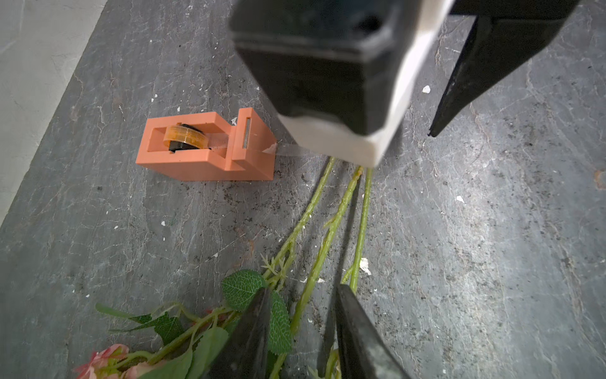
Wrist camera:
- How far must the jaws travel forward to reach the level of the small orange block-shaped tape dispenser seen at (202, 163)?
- 104 mm.
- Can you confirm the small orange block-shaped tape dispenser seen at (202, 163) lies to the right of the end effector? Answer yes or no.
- No.
